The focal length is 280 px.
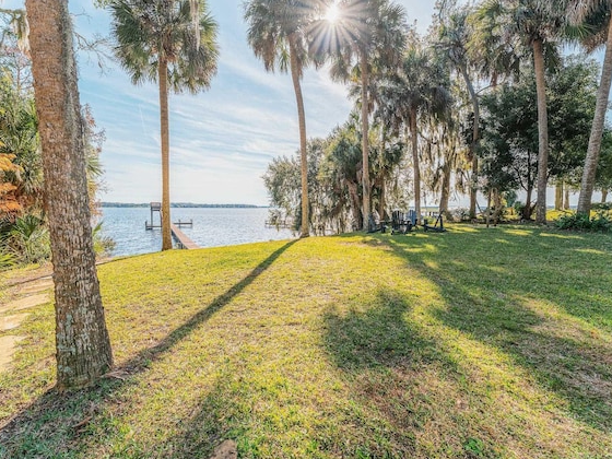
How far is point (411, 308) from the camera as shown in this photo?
3534mm

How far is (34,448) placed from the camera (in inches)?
59.4

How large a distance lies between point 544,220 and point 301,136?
9852 millimetres

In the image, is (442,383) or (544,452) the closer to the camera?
(544,452)

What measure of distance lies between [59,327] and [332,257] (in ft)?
17.2

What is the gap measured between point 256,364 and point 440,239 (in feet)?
25.8

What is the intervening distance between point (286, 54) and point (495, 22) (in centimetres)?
825

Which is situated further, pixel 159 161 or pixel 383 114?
pixel 383 114

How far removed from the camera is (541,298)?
383cm

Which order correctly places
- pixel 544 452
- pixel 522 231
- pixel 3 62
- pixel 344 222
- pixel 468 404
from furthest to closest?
pixel 344 222 > pixel 522 231 > pixel 3 62 > pixel 468 404 > pixel 544 452

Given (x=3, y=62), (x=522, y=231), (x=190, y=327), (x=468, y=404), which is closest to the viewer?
(x=468, y=404)

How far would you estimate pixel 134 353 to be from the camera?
253 centimetres

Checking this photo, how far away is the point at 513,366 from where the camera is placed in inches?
92.7

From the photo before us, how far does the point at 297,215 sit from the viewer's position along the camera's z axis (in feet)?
71.6

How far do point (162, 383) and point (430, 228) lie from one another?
1098cm

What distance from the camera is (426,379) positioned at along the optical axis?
217 centimetres

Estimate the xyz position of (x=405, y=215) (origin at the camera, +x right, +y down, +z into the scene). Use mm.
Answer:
(4229, -572, 12221)

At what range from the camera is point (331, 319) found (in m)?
3.25

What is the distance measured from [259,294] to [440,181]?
17.8 m

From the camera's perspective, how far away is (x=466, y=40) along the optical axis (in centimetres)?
1413

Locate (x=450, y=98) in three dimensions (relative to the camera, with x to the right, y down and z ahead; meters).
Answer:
(7.45, -6.76, 15.01)

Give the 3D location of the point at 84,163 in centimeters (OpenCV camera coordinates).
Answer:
(-169, -50, 202)

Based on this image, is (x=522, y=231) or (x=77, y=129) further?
(x=522, y=231)
